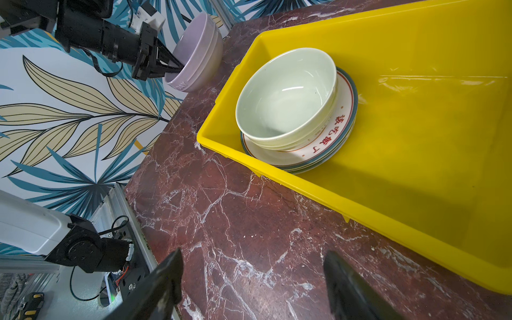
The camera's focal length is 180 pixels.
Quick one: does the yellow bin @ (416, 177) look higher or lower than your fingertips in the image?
Higher.

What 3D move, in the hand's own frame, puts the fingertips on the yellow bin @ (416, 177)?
Right by 20.1 cm, then down by 3.0 cm, then forward by 11.8 cm.

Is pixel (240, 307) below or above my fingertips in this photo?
Below.

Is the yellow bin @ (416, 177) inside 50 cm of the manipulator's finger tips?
Yes.

